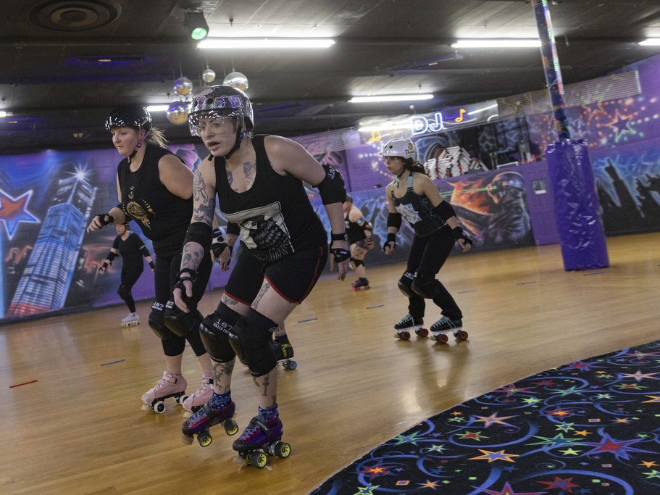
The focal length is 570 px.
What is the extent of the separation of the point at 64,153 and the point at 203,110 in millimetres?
11950

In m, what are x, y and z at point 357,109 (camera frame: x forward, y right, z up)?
(14.50, 0.71, 3.53)

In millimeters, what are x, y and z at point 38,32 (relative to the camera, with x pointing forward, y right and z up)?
(7508, -3848, 2837)

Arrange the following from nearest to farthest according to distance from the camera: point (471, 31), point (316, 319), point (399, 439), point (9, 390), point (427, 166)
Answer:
point (399, 439), point (9, 390), point (316, 319), point (471, 31), point (427, 166)

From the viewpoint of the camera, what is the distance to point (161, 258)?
319 centimetres

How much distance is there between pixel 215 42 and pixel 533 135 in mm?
9847

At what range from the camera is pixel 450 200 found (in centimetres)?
1488

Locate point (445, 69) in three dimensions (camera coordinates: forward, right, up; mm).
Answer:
(12083, 2466, 3812)

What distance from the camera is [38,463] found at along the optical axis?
103 inches

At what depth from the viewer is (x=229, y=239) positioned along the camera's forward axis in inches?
106

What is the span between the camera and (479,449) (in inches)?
79.7

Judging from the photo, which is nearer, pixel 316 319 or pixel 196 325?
pixel 196 325

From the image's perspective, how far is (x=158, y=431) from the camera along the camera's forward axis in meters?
2.90

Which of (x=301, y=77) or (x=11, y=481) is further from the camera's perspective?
(x=301, y=77)

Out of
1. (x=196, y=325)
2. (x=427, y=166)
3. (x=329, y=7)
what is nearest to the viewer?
(x=196, y=325)

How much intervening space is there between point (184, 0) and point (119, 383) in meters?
4.98

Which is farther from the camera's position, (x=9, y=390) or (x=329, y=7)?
(x=329, y=7)

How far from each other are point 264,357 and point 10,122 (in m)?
10.7

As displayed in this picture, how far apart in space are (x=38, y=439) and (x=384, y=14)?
298 inches

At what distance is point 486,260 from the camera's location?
12.1 m

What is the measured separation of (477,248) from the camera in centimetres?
1505

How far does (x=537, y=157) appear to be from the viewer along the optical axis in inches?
593

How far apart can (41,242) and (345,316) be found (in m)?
8.98
